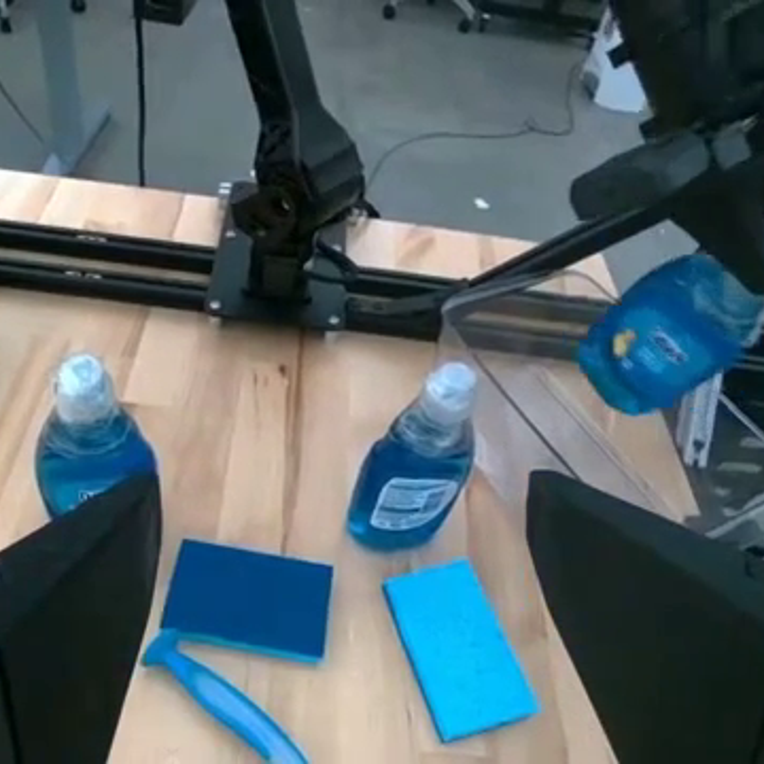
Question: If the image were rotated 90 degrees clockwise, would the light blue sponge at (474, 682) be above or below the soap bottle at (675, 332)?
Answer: above

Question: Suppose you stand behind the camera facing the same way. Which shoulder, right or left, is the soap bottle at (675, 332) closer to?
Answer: right

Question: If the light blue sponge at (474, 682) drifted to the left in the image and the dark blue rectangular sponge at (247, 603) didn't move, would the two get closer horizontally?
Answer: yes

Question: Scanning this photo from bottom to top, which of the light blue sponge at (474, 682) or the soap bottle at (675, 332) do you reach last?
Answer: the soap bottle

